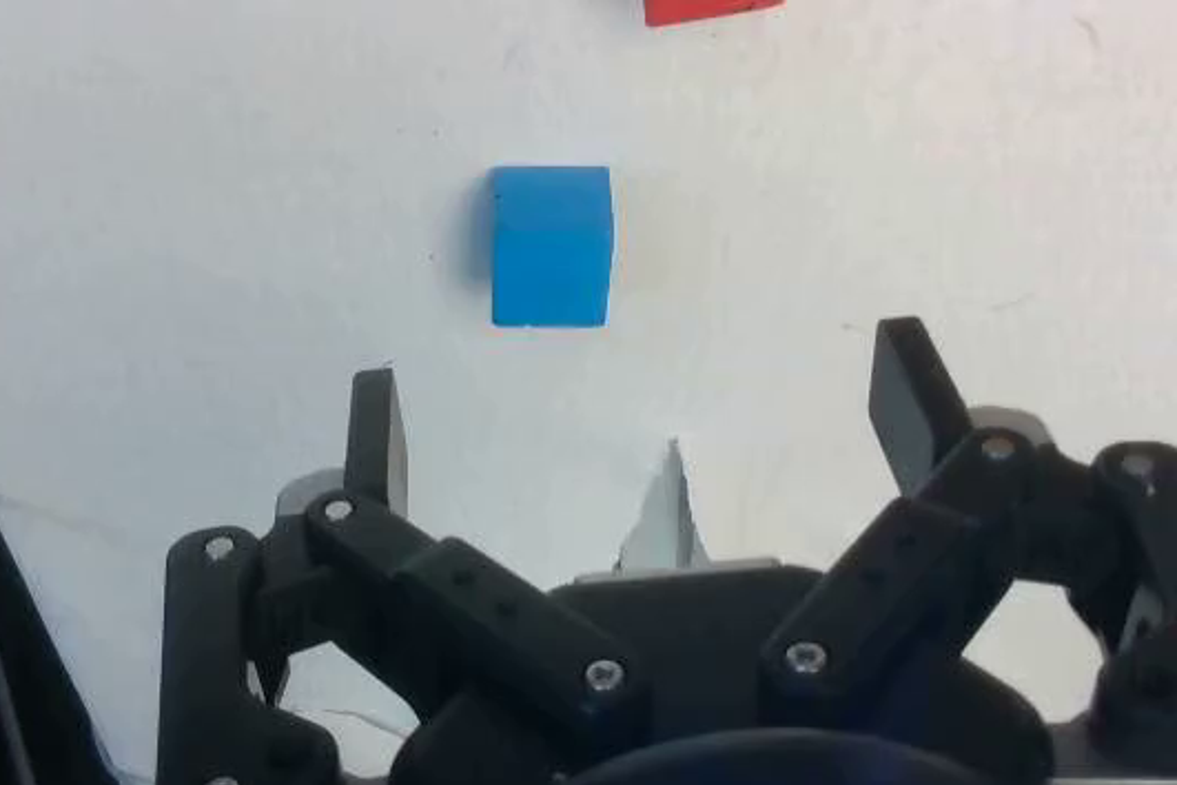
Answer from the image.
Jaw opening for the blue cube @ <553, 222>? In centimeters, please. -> Looks like 4.9 centimeters.
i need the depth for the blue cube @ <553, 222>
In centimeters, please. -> It's 55.6 centimeters away.
